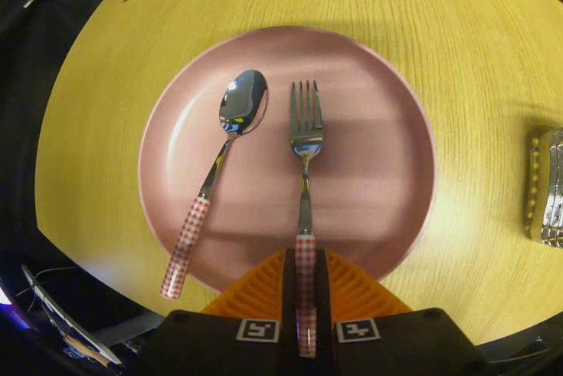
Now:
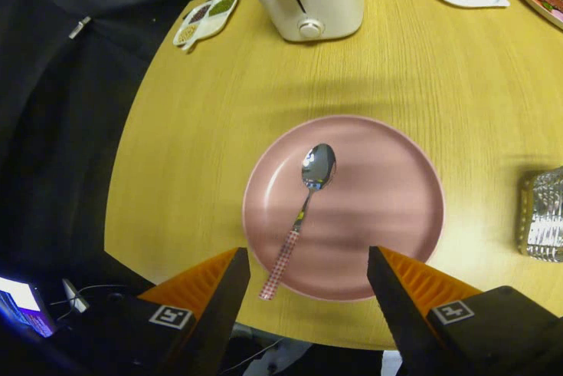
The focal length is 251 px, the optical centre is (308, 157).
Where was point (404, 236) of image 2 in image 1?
[374, 205]
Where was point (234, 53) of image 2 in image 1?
out of view
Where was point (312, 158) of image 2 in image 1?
[234, 89]
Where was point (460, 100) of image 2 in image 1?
[445, 28]
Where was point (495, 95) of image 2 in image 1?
[487, 31]
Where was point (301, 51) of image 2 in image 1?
out of view
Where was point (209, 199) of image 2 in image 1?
[115, 156]
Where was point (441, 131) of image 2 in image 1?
[422, 59]
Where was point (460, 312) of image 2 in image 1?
on the gripper
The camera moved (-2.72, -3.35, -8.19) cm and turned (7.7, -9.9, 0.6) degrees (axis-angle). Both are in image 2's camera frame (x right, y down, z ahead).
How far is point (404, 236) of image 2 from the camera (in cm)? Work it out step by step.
Same point in image 1: (374, 205)
Lens distortion: too large to triangulate
Depth by eye ≈ 21.9 cm
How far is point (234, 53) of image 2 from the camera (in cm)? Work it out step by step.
Same point in image 1: out of view, so can't triangulate
Depth by eye ≈ 38.9 cm
